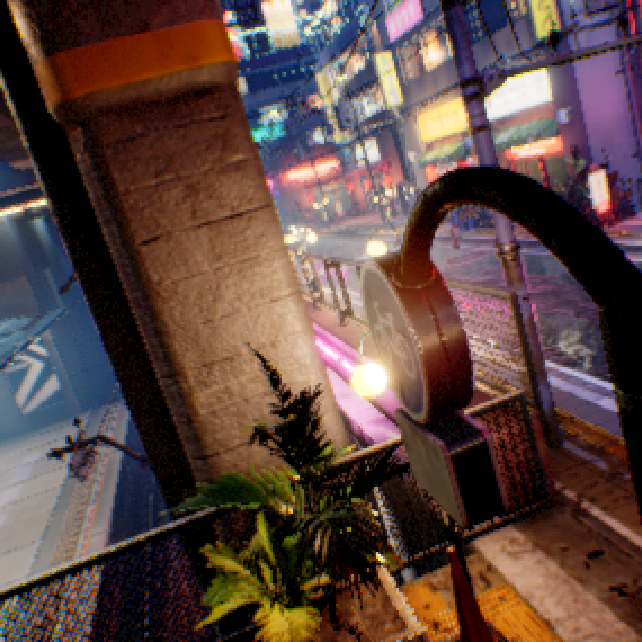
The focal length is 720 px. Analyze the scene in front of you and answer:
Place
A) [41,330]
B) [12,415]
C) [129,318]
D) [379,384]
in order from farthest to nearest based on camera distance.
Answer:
[12,415] → [41,330] → [129,318] → [379,384]

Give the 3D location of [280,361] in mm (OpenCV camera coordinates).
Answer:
(-335, 382, 6552)

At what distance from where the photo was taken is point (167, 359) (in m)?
6.38

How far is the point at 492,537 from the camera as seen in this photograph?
6328mm

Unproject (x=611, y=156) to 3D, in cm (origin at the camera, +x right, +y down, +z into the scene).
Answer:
(909, -507, 2185)

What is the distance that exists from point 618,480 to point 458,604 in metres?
3.02

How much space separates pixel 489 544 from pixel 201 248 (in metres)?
3.61

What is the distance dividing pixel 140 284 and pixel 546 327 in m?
9.59

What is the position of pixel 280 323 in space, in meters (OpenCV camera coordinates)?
(-0.33, 0.04, 6.51)

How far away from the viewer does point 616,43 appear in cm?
776

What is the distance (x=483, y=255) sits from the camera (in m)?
24.3

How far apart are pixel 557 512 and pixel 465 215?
2652 centimetres

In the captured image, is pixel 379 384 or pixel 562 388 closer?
pixel 379 384

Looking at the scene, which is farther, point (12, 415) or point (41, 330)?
point (12, 415)

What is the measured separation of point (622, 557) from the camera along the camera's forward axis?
568 cm

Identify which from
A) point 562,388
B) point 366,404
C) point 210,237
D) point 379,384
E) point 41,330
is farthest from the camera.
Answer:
point 41,330

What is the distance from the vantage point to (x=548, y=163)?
92.9ft

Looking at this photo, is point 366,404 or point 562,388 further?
point 366,404

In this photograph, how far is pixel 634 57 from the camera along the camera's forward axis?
21335 millimetres

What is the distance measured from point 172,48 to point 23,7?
1.10 meters

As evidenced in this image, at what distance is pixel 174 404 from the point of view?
6535 mm

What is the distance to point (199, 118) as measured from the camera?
6.17 m

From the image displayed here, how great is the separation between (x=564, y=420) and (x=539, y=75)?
17.7 metres
